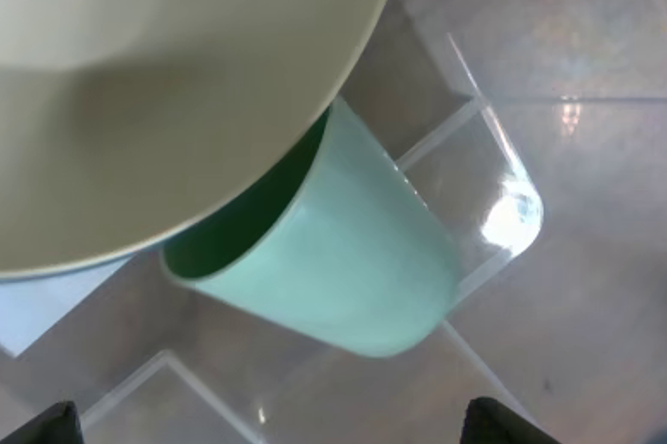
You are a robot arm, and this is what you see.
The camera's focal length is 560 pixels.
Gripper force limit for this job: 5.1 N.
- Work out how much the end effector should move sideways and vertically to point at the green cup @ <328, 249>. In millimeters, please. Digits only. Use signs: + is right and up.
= (+14, +1)
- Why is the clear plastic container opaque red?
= It isn't red; it's transparent.
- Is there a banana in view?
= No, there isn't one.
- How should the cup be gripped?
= Grip it gently by its outer sides, keeping clear of the large pale object overlapping its rim.
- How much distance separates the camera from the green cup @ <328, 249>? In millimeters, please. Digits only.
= 153
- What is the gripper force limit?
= The gripper force limit is 5.1 N.
